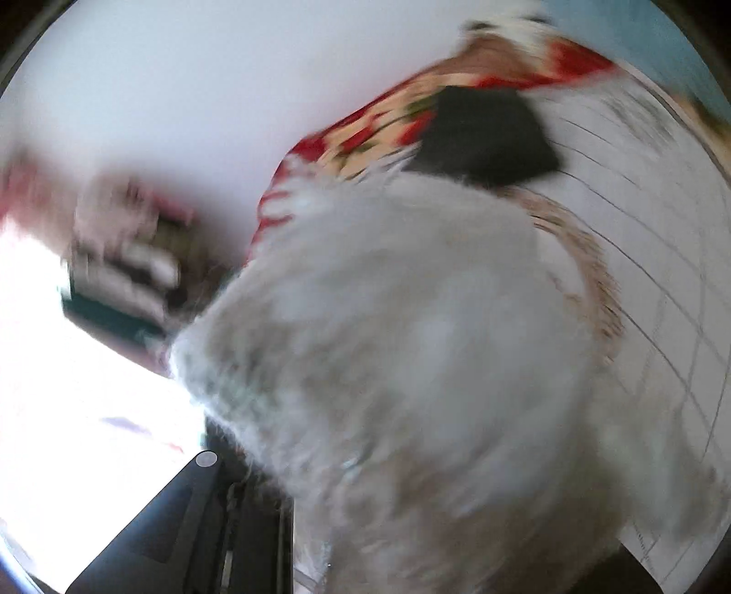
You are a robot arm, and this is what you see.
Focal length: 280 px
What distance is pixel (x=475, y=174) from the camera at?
The depth is 27.2 cm.
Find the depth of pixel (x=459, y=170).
About 28.0 cm from the camera.
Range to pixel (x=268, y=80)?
68.3 cm, roughly.
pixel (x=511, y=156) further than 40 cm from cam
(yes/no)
No.
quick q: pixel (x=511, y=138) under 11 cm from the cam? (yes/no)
No.
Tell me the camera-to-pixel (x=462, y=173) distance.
It's roughly 27.9 cm from the lens.
